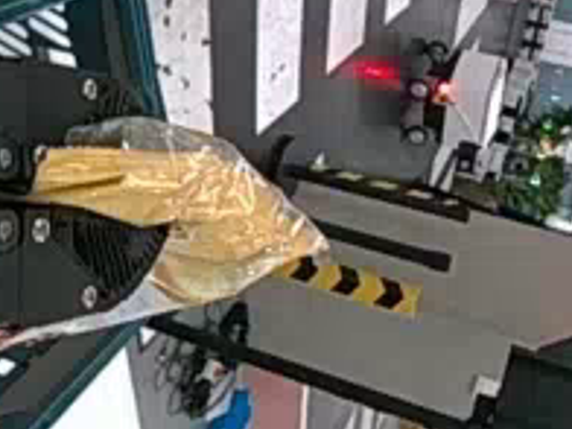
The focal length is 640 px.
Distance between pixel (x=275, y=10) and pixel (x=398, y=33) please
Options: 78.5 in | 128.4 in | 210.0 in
78.5 in
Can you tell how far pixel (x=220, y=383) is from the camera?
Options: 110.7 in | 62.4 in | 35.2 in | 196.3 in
110.7 in
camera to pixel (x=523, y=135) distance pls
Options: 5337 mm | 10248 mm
10248 mm
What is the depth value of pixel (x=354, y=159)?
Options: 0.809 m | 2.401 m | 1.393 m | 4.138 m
4.138 m
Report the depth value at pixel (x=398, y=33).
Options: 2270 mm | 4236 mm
4236 mm
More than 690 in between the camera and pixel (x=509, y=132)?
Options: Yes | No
No
